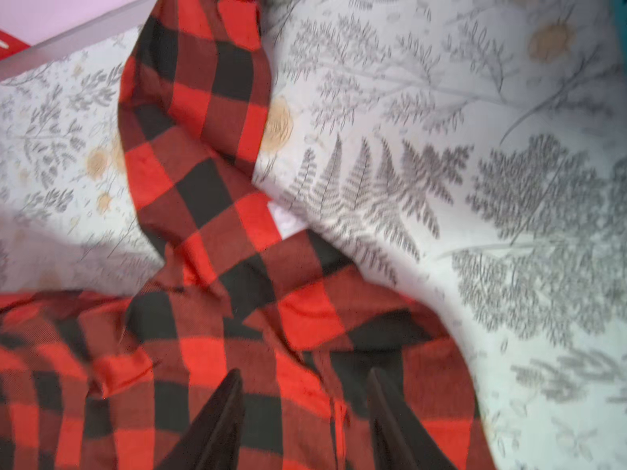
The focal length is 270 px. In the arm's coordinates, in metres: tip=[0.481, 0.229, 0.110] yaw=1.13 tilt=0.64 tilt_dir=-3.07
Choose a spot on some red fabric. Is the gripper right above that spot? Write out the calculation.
Red fabric: at (71, 382)
Where the gripper would land: (339, 335)
Offset right in the picture ≈ -0.260 m
Offset up in the picture ≈ -0.068 m
Picture right, in the arm's axes = (cos(yaw), sin(yaw)) = (cos(1.13), sin(1.13)) = (0.427, 0.904)
Picture up, in the arm's axes = (-sin(yaw), cos(yaw)) = (-0.904, 0.427)
Move = offset right × picture right + offset up × picture up = -0.260 × (0.427, 0.904) + (-0.068) × (-0.904, 0.427) = (-0.050, -0.264) m
New position = tip + move = (0.481, 0.229) + (-0.050, -0.264) = (0.431, -0.035) m
Length of the move = √((-0.050)² + (-0.264)²) = 0.269 m
Lined up (within 0.02 m)? 0.269 ≥ 0.02, so no
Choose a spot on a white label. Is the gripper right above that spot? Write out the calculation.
White label: at (289, 224)
Where the gripper would land: (339, 335)
Offset right in the picture ≈ -0.037 m
Offset up in the picture ≈ 0.062 m
Picture right, in the arm's axes = (cos(yaw), sin(yaw)) = (cos(1.13), sin(1.13)) = (0.427, 0.904)
Picture up, in the arm's axes = (-sin(yaw), cos(yaw)) = (-0.904, 0.427)
Move = offset right × picture right + offset up × picture up = -0.037 × (0.427, 0.904) + 0.062 × (-0.904, 0.427) = (-0.072, -0.007) m
New position = tip + move = (0.481, 0.229) + (-0.072, -0.007) = (0.409, 0.222) m
Length of the move = √((-0.072)² + (-0.007)²) = 0.072 m
Lined up (within 0.02 m)? 0.072 ≥ 0.02, so no
